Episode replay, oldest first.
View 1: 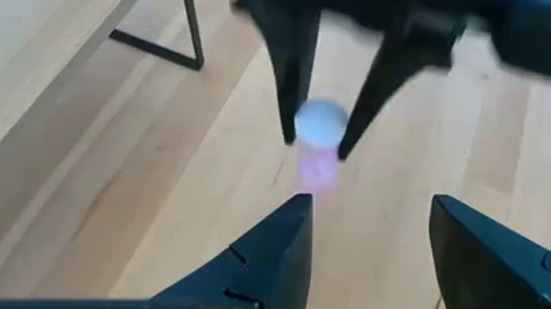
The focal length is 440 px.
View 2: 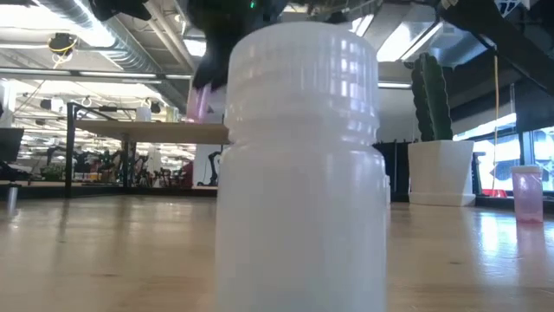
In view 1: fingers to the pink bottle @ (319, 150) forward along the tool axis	0.110 metres
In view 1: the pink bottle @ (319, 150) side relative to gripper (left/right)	Left
